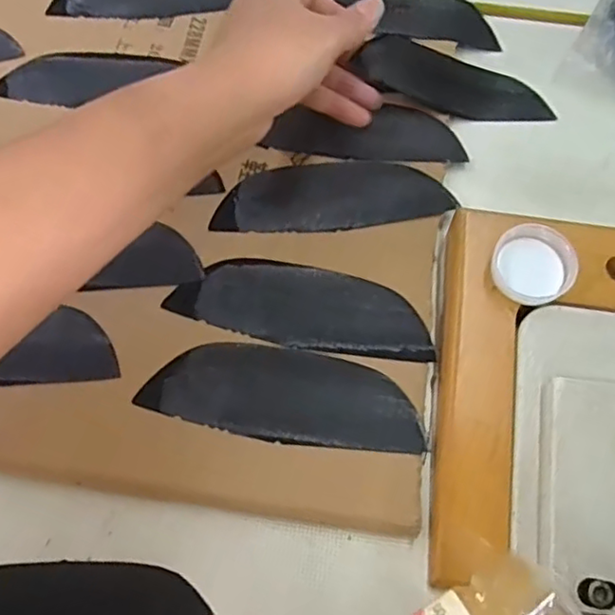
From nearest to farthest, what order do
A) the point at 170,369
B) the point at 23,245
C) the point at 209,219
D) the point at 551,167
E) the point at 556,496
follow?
the point at 23,245, the point at 556,496, the point at 170,369, the point at 209,219, the point at 551,167

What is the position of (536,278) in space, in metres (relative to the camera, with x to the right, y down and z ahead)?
(0.116, -0.015, 0.321)

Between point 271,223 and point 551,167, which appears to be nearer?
point 271,223

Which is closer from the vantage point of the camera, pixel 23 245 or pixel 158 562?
pixel 23 245

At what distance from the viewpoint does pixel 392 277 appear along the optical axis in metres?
0.347

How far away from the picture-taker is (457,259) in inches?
13.20

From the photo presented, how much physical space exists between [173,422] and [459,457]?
0.448 ft

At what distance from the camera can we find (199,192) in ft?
1.181

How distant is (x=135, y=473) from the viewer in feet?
0.974

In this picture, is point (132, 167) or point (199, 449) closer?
point (132, 167)

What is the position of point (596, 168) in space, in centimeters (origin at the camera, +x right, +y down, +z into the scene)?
(17.9, -8.6, 39.2)

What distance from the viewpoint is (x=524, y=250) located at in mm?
326

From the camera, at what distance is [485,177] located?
15.28 inches

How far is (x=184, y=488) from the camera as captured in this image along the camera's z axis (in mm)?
297

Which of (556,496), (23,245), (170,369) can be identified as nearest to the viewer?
(23,245)

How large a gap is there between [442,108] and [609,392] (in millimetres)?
206

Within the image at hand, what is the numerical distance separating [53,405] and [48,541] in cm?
6.1

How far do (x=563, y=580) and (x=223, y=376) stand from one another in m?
0.178

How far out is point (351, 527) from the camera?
0.293m

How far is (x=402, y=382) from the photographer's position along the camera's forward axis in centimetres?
31.6

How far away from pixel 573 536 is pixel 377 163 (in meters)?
0.224

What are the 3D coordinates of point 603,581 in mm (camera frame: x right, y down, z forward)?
(126, 117, 269)

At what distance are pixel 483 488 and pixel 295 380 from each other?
0.335ft
